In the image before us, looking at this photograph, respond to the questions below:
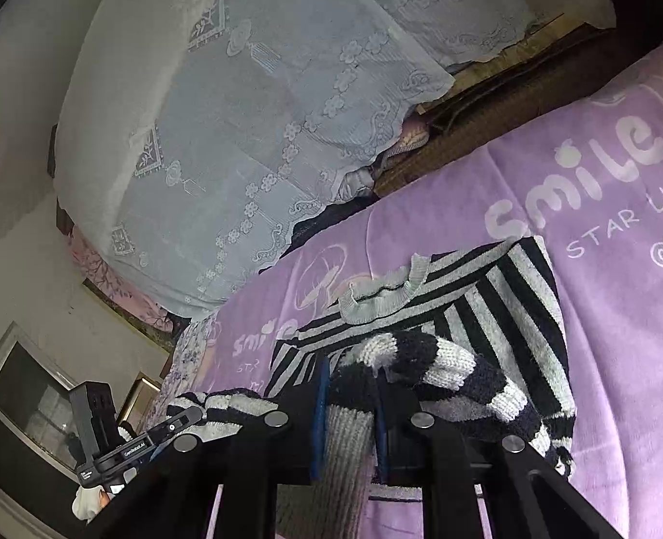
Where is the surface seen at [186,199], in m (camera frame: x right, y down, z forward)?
(-0.445, -0.217, 0.818)

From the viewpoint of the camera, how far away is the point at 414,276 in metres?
0.351

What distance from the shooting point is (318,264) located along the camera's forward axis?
587 millimetres

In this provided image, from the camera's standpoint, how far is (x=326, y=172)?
2.177 feet

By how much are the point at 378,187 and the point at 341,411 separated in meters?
0.592

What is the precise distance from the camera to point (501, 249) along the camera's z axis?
26.0cm

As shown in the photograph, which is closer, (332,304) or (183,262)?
(332,304)

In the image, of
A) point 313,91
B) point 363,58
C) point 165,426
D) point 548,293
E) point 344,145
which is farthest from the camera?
point 344,145

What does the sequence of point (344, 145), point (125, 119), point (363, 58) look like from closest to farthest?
point (363, 58) → point (344, 145) → point (125, 119)

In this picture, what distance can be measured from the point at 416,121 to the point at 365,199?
0.228m

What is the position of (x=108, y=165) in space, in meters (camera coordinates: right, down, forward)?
(-0.787, -0.374, 0.780)

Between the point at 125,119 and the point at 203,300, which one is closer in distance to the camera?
the point at 125,119

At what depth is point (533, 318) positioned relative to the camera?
0.175 meters

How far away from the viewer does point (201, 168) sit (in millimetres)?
742

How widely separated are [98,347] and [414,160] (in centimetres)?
199.9

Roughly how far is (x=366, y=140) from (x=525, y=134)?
0.338m

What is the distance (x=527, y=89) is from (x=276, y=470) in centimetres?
62.8

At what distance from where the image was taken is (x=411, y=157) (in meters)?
0.590

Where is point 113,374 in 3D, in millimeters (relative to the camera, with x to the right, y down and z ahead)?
(-1399, 632, 1426)

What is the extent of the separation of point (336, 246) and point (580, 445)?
49.0 centimetres

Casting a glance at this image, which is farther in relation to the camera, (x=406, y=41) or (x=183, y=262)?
(x=183, y=262)

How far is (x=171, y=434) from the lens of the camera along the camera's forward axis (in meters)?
0.244

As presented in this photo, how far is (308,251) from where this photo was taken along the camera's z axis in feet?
2.232
